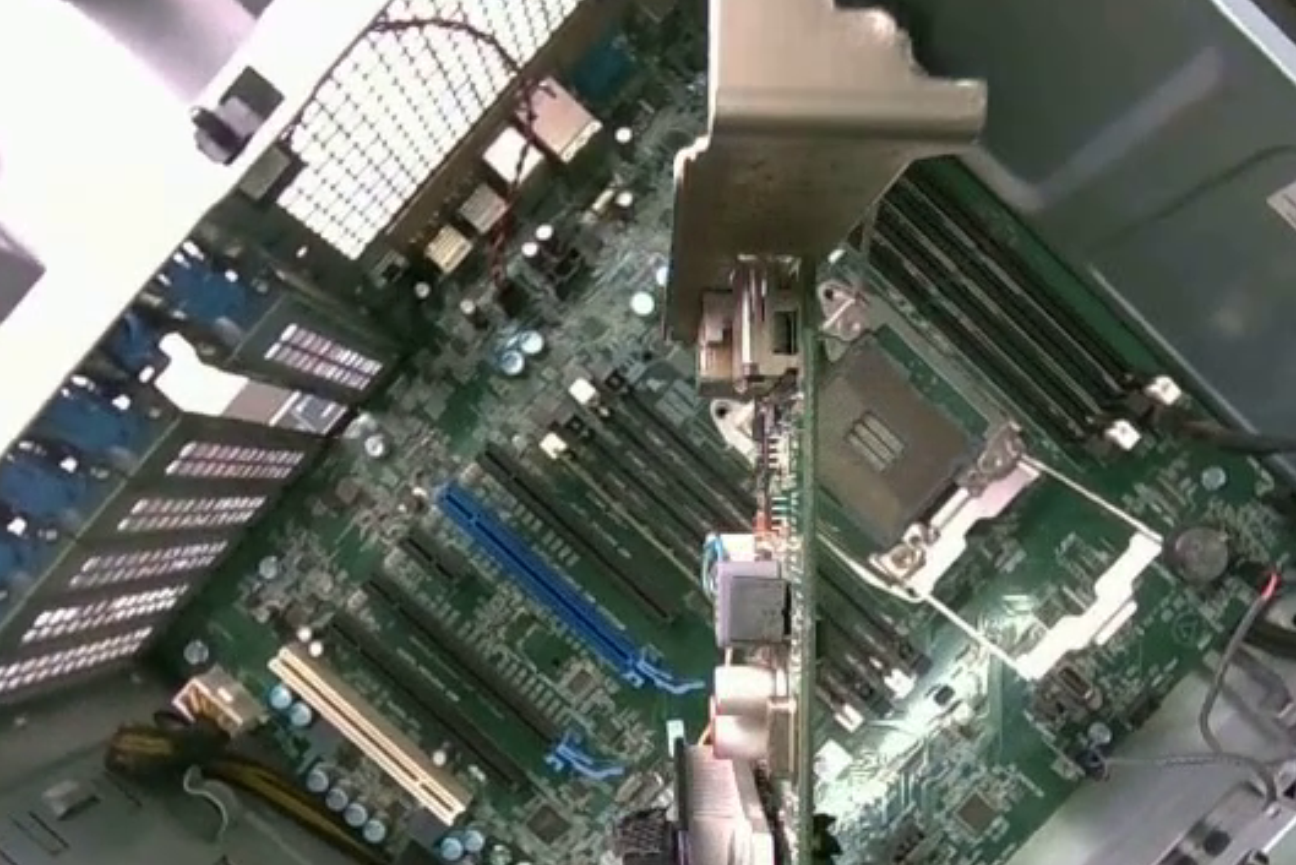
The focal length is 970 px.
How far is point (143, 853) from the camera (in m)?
0.273
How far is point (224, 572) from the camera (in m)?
0.346
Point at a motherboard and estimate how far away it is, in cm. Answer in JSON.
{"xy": [464, 623], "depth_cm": 34.7}
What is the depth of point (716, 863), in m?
0.127
